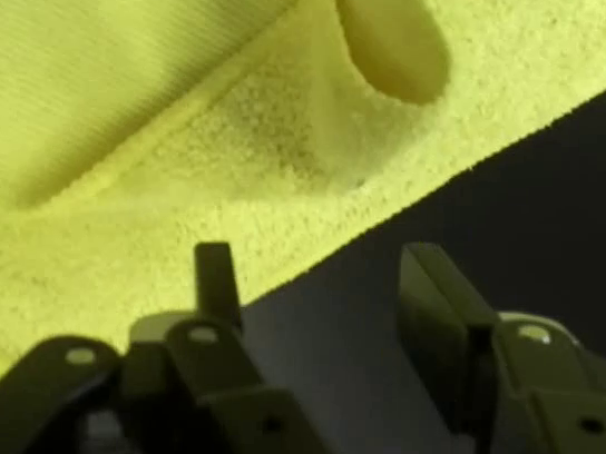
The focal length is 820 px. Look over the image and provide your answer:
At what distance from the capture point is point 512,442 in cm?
11.8

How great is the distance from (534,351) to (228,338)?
46 millimetres

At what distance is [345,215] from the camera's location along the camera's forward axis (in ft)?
0.740

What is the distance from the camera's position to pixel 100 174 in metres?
0.189

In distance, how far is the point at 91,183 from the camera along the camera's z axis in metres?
0.189

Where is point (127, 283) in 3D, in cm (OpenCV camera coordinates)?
(-4.4, 1.4, 20.1)

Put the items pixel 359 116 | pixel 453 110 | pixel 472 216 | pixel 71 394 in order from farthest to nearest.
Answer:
pixel 472 216
pixel 453 110
pixel 359 116
pixel 71 394

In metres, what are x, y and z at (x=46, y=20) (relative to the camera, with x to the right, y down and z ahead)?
(-0.054, -0.044, 0.166)

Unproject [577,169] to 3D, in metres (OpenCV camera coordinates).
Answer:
(0.083, -0.018, 0.269)

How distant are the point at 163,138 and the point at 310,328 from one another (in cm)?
9.6

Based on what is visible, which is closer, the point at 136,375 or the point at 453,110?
the point at 136,375

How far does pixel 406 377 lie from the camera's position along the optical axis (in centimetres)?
29.5

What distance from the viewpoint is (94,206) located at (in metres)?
0.193

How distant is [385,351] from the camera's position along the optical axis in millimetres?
281

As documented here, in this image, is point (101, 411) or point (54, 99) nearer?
point (101, 411)

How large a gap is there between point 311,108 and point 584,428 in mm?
114

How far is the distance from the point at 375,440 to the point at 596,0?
0.544 ft

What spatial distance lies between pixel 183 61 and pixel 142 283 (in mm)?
56

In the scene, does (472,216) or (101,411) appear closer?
(101,411)

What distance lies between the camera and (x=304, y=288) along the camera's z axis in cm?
25.2

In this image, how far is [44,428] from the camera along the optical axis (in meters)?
0.100

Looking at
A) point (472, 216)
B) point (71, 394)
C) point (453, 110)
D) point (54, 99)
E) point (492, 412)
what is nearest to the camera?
point (71, 394)
